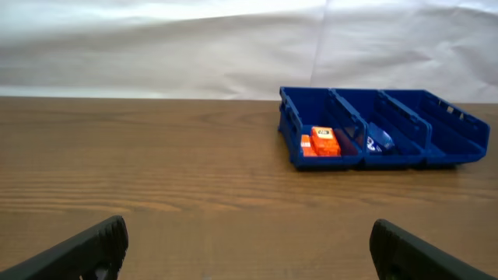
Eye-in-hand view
Input: The tray located at (326, 161), left of the hand or right of it?
Output: right
Input: Advance the TCP 0.12 m along its approach direction: would it remain short of the tray located at (326, 161)? Write 1 for yes and 0 for no.
Output: 1
